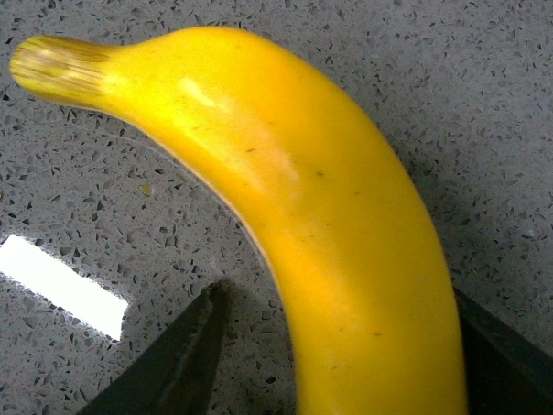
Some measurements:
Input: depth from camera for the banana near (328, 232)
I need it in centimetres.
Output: 6.8cm
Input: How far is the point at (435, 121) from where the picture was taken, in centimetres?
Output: 11.5cm
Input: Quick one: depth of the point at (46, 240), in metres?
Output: 0.100m
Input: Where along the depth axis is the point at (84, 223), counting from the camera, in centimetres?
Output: 10.1cm
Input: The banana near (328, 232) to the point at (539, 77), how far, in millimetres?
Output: 107mm
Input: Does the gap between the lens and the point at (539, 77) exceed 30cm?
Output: no
